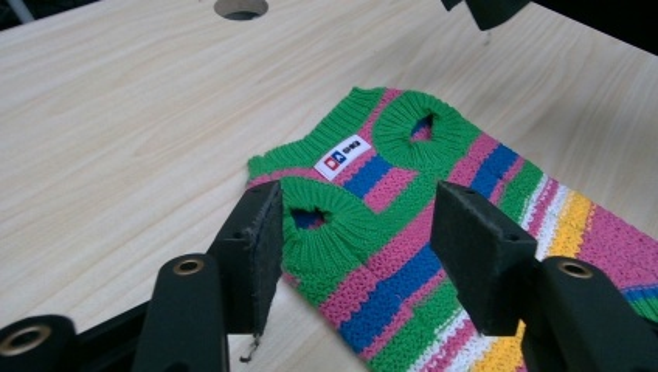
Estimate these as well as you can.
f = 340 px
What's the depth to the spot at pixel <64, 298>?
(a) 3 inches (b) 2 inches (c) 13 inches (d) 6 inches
(d) 6 inches
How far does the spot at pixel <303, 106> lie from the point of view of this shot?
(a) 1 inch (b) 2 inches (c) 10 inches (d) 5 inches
(c) 10 inches
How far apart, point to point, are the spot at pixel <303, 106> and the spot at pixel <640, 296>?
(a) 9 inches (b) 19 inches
(a) 9 inches
